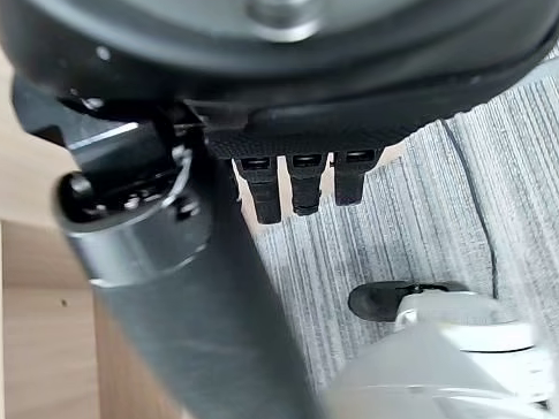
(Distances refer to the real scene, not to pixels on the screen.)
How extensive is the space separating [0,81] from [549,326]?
0.673 m

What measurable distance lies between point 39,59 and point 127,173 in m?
0.019

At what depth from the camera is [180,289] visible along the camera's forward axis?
6.1 centimetres

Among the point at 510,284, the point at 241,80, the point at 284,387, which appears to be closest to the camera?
the point at 241,80

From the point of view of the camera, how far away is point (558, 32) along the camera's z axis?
0.067 meters

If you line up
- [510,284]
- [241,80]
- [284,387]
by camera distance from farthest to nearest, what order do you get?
[510,284] → [284,387] → [241,80]

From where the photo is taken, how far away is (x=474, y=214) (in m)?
0.567

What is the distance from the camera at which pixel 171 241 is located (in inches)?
2.27

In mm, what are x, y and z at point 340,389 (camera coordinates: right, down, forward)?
(35, 104, 194)

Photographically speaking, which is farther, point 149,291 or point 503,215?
point 503,215

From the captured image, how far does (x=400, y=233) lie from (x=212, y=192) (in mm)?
592

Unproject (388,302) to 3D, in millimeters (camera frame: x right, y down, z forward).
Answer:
(173, 148, 549)

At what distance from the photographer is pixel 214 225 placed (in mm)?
62

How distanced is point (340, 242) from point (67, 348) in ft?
1.683

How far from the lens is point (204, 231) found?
6.0 cm

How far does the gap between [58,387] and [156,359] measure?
62.5 cm

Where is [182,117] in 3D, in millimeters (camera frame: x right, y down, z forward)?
(-16, -15, 59)

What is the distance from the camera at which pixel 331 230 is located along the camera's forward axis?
67.0 cm

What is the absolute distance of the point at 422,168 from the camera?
61.3 cm

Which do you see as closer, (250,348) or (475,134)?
(250,348)

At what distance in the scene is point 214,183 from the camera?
0.063m

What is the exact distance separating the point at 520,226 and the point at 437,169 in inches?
5.82

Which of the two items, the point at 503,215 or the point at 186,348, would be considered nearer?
the point at 186,348
